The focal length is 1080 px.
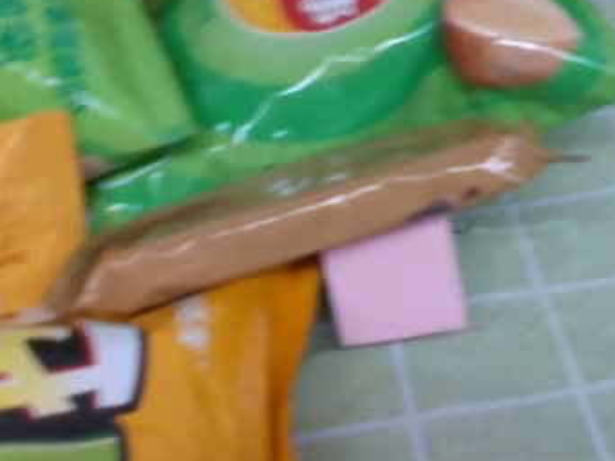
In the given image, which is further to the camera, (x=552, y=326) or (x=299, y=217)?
(x=552, y=326)

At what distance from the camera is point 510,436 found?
0.963 feet

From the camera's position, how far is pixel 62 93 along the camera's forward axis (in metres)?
0.316

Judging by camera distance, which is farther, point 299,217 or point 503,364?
point 503,364

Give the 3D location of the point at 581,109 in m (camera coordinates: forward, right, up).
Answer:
(0.320, 0.082, 0.036)

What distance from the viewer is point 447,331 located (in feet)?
1.062

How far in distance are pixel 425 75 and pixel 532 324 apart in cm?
8.2

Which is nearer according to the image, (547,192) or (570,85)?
(570,85)

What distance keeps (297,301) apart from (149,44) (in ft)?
0.330

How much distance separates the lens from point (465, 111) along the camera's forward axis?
326 mm

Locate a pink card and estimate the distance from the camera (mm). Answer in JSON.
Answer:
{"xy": [395, 282], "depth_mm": 297}

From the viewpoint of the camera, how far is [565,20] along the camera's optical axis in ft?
1.041

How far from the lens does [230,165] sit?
32.6cm

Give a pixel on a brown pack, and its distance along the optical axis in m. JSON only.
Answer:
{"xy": [297, 214], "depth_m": 0.280}

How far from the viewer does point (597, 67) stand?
30.9cm

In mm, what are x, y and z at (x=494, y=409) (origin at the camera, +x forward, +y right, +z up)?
(301, 52, -50)

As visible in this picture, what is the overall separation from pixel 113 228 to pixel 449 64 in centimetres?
11.1

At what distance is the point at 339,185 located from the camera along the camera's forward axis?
0.929 feet

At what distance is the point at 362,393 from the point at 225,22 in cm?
12.4
